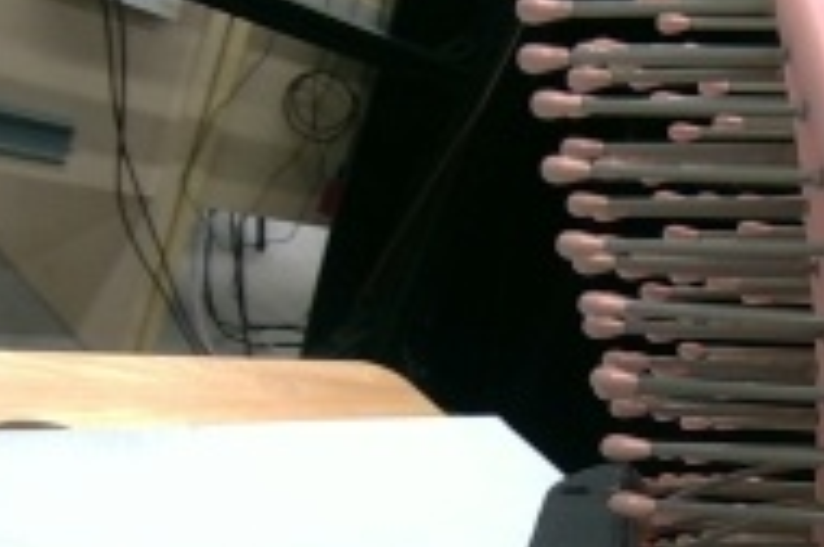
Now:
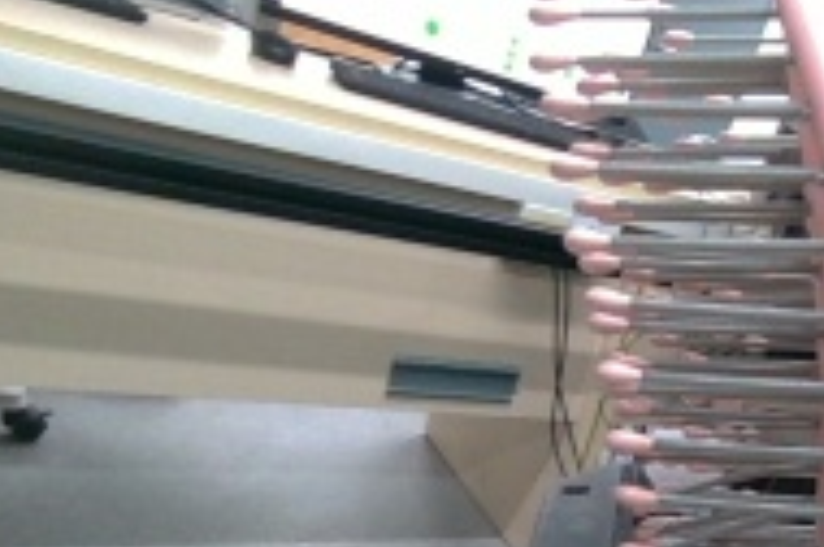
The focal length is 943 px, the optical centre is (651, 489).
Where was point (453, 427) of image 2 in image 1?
[7, 211]
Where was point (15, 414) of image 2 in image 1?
out of view
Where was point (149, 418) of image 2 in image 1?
out of view
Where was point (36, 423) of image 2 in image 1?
out of view
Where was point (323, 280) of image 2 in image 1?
out of view
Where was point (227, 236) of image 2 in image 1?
out of view
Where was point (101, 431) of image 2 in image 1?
out of view
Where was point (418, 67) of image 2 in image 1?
out of view
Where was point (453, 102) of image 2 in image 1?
out of view
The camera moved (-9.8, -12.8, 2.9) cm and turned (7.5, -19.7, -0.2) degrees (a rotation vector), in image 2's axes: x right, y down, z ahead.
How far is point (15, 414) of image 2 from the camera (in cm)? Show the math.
Same point in image 1: out of view, so can't triangulate
Estimated depth: about 155.3 cm
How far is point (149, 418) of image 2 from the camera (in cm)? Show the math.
Same point in image 1: out of view, so can't triangulate
Estimated depth: about 179.6 cm
